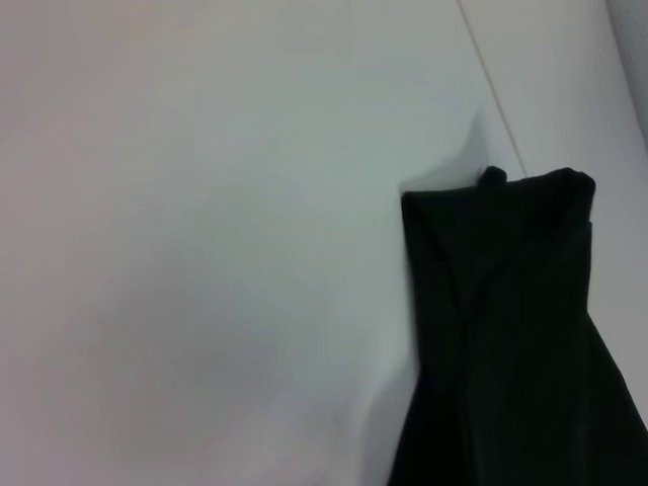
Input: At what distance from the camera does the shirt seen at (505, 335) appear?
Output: 279 mm or so.
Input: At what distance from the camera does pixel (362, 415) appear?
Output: 204 mm or so.
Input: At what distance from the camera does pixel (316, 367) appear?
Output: 188 mm or so.
